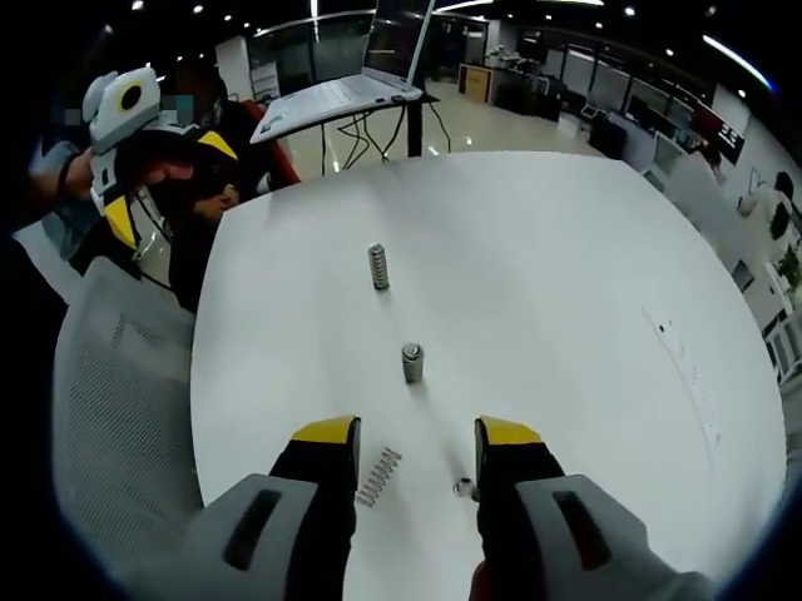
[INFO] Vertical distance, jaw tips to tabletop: 85 mm
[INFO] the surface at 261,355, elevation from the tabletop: 0 mm
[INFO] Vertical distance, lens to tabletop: 223 mm
